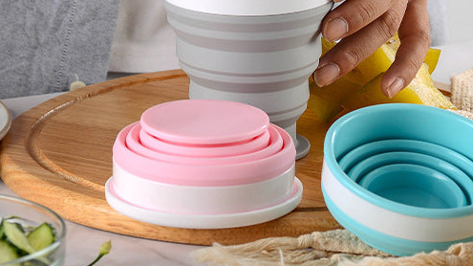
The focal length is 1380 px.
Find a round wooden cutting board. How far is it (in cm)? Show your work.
Pixel: (85, 162)
Opposite edges: (5, 139), (323, 202)
Size in the image = sqrt((323 - 5)^2 + (202 - 139)^2) = 324 px
True size: about 18.0 cm
Distance from the camera = focal length * true size / size in the image = 1380 * 18.0 / 324 = 76.7 cm
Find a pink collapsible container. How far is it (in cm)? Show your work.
Pixel: (203, 166)
Opposite edges: (113, 166), (292, 167)
Size in the image = sqrt((292 - 113)^2 + (167 - 166)^2) = 179 px
True size: about 8.9 cm
Distance from the camera = focal length * true size / size in the image = 1380 * 8.9 / 179 = 68.6 cm
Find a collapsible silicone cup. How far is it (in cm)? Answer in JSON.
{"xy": [250, 20], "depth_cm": 71.5}
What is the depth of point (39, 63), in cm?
100.0
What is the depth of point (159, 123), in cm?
68.9
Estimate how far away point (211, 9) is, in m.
0.715
